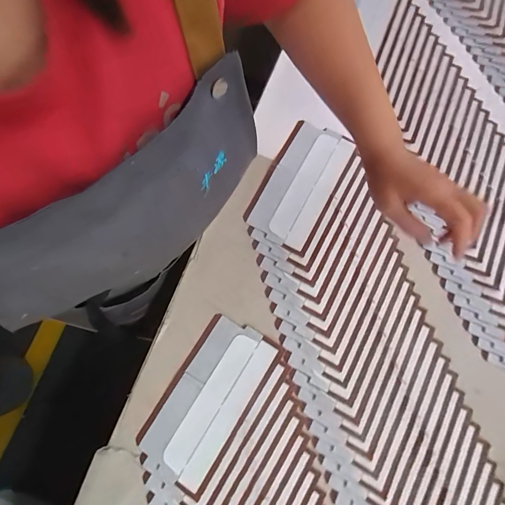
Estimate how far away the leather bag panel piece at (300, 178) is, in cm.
57.7
